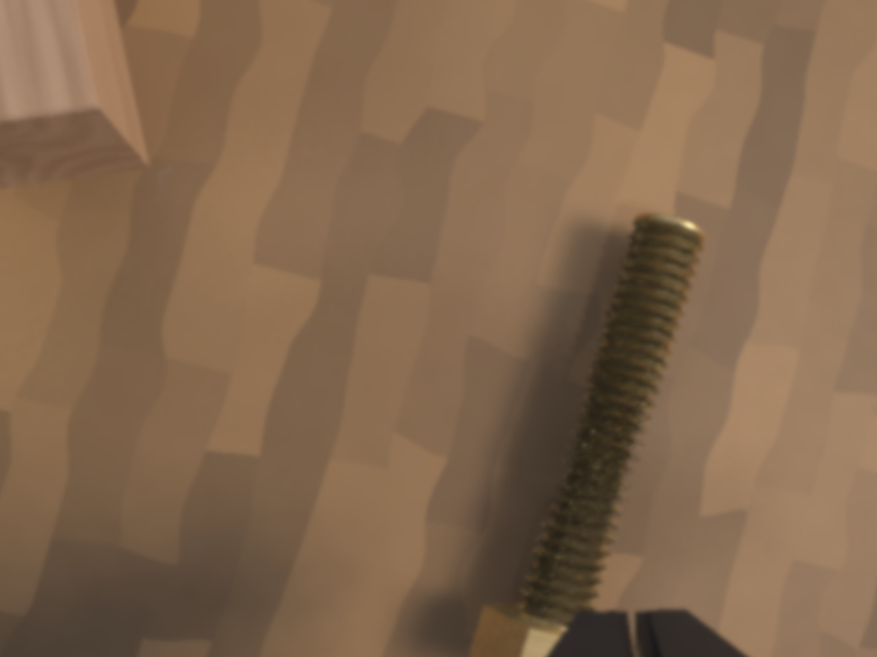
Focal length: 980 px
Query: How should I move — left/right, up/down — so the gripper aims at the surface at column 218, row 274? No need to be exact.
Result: left 0.06 m / up 0.03 m
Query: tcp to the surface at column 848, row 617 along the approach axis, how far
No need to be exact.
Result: roughly 0.05 m
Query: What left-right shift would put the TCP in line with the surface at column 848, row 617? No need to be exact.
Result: right 0.04 m
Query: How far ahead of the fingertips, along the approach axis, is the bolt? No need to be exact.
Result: roughly 0.04 m
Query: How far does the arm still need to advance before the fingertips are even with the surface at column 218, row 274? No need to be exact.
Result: roughly 0.05 m
